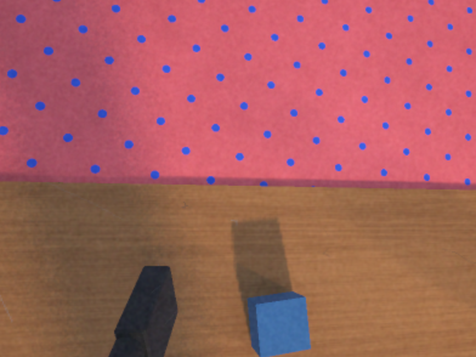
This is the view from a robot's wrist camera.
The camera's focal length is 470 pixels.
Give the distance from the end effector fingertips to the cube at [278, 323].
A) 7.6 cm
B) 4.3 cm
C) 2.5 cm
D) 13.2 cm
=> D
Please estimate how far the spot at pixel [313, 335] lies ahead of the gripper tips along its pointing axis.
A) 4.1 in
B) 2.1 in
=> A
